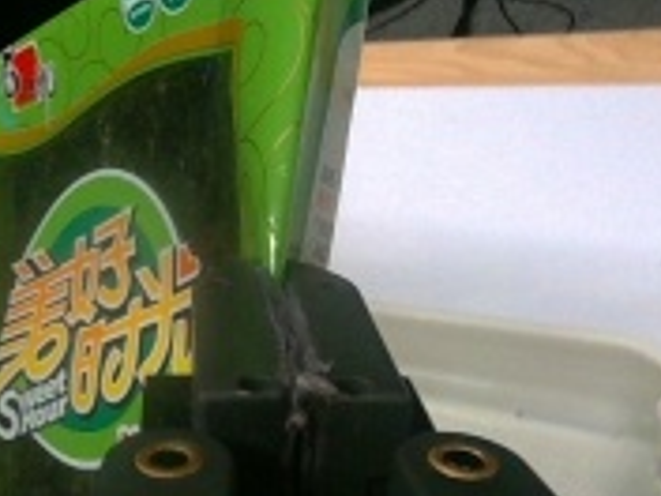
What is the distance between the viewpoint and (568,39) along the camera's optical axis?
48.0 cm

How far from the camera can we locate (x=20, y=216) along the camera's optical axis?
165 millimetres

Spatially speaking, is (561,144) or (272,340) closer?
(272,340)

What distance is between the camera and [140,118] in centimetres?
14.3

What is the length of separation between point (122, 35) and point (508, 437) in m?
0.217

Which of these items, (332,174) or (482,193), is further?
(482,193)

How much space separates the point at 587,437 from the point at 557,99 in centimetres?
18.1

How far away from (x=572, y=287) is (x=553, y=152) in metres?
0.078

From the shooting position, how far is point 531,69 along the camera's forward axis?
1.537 feet

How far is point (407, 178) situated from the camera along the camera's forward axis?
41.6 centimetres

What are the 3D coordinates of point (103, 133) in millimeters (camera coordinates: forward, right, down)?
(153, -44, -22)

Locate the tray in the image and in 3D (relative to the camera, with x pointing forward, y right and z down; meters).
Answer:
(553, 392), at (0.308, 0.078, 0.052)

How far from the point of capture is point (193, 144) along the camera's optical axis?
0.420 feet

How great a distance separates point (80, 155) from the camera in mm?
157

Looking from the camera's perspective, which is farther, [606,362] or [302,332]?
[606,362]

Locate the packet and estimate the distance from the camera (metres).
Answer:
(125, 242), 0.140 metres

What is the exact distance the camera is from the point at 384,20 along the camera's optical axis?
169.2 cm

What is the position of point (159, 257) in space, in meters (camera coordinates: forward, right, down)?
(0.131, -0.028, 0.002)

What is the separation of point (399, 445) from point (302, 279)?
3.4cm
